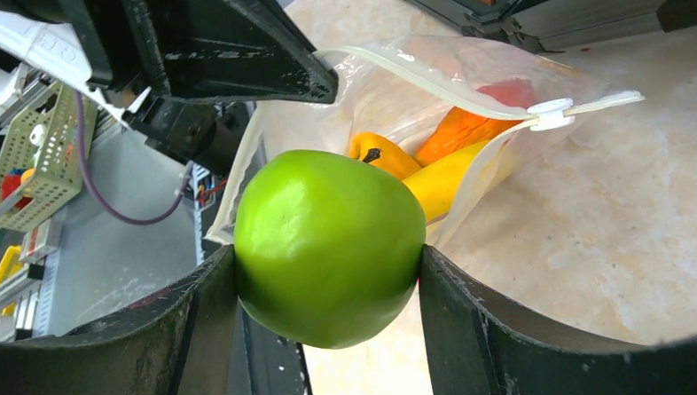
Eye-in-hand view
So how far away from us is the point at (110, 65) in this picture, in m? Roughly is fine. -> 0.16 m.
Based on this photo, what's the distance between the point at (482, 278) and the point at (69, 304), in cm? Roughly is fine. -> 65 cm.
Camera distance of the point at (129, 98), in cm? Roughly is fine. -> 18 cm.
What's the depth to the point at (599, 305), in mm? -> 277 mm.
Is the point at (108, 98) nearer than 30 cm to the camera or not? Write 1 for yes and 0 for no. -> 1
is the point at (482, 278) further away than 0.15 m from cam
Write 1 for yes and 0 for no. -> 1
